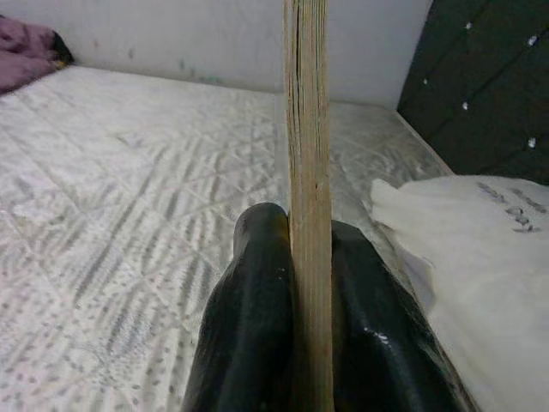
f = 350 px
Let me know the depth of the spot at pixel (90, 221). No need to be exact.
~0.60 meters.

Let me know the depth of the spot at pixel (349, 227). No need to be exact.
~0.08 meters.

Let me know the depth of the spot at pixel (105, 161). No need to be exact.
~0.77 meters.

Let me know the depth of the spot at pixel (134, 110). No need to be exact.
~1.03 meters.

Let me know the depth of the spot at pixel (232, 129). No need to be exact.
~1.01 meters.

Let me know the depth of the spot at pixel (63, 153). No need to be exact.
~0.78 meters.

